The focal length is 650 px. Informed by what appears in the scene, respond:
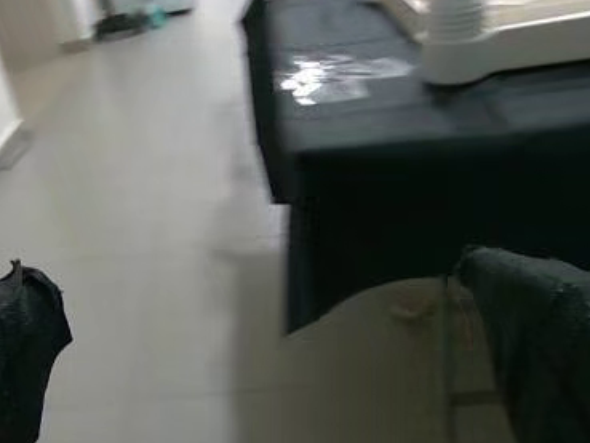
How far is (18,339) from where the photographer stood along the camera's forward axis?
0.270ft

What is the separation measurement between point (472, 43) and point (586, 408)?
479mm

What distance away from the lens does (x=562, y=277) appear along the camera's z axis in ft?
0.285

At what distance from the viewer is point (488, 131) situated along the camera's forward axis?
18.05 inches

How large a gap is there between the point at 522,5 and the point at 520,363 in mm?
564

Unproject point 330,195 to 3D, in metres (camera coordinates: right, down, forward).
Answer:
(0.023, -0.017, 0.452)

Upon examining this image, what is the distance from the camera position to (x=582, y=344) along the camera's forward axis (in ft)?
0.257

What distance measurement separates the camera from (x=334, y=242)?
455mm

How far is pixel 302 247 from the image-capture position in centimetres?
45.1

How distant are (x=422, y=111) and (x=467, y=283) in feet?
1.338

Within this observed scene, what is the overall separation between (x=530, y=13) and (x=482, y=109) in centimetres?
13.3

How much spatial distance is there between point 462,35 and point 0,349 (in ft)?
1.628

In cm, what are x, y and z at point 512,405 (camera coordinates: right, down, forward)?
(3.0, 2.6, 9.6)

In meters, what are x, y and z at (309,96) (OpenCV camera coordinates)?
(0.011, -0.106, 0.561)

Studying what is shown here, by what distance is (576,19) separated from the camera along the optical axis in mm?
535

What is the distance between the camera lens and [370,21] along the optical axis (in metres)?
0.756

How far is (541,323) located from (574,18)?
51.7cm

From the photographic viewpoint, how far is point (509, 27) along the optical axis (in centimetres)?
53.4
